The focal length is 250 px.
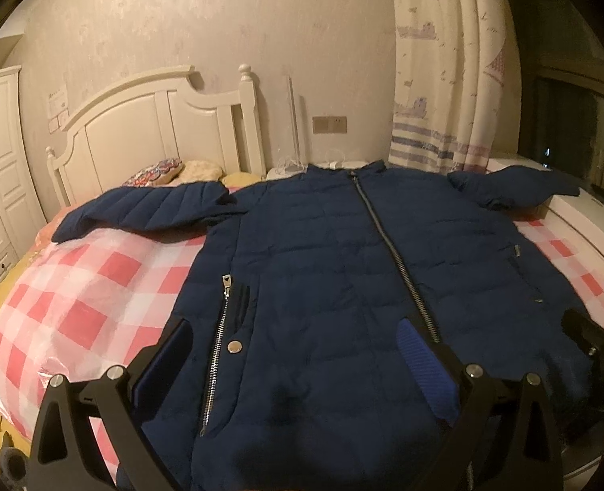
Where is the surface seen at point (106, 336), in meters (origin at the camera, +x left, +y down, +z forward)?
(0.230, 0.106, 0.209)

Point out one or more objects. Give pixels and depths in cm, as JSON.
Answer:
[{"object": "navy quilted jacket", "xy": [336, 267], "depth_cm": 26.7}, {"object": "zip pocket", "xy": [220, 347], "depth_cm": 19.1}, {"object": "white headboard", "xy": [156, 119], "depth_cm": 97.4}]

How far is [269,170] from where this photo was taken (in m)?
1.201

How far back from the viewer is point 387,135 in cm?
115.2

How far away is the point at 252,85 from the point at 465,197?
98.5 cm

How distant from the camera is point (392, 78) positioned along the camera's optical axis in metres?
0.979

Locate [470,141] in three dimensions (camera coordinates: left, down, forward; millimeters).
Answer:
(-473, -292, 530)

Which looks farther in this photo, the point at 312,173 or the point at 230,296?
the point at 312,173

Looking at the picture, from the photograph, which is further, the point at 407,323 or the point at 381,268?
the point at 381,268

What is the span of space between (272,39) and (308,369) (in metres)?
1.278

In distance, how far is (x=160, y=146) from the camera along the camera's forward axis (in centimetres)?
105.6

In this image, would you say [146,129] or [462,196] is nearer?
[462,196]

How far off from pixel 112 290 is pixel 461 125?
85.8 centimetres

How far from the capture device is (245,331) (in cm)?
20.7

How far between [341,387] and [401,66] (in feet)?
3.637

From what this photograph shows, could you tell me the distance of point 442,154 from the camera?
0.733 metres

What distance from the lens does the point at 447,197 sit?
1.314 feet

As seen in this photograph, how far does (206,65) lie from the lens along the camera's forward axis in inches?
35.36
